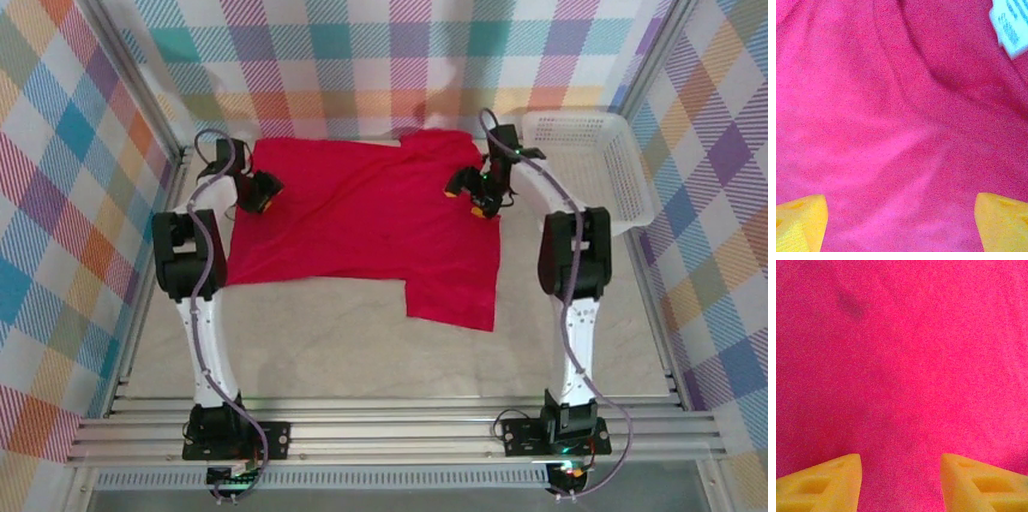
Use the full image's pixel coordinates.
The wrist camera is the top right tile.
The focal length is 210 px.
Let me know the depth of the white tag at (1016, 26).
That's 0.099 metres.
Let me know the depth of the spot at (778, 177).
That's 0.273 metres.
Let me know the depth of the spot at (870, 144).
That's 0.173 metres.
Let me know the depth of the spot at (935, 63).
That's 0.126 metres.
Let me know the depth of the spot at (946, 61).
That's 0.123 metres.
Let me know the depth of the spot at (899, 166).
That's 0.163 metres.
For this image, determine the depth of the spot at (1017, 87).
About 0.108 metres from the camera.
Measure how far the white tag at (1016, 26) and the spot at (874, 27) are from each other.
Roughly 0.087 metres in a straight line.
